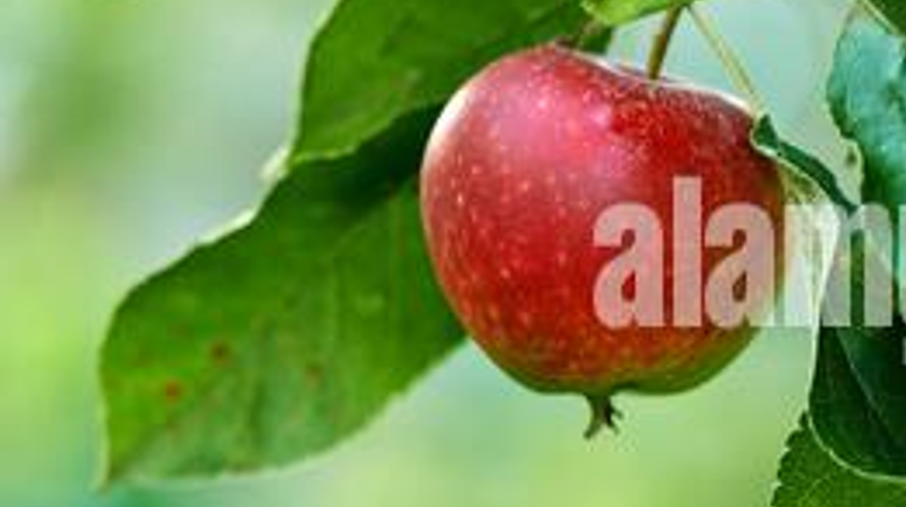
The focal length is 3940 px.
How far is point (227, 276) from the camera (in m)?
0.80
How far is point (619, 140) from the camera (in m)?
0.72
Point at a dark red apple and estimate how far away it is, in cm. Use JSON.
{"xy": [602, 223], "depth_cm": 71.1}
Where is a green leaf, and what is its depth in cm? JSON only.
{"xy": [279, 324], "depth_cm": 80.2}
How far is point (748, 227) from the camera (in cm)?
71.0
